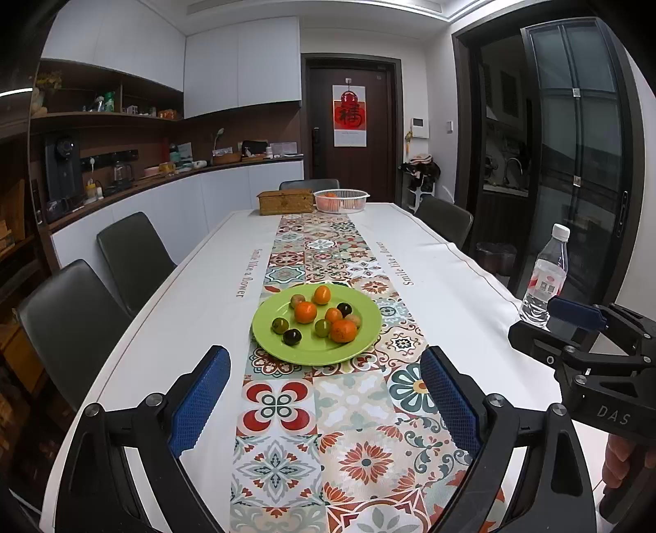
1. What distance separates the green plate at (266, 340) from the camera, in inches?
14.8 in
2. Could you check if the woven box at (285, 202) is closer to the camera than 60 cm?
no
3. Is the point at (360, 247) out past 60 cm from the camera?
yes
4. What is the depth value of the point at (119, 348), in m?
0.355 m
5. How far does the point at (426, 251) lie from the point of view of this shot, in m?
0.714 m
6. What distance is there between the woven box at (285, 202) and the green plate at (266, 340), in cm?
86.9 cm
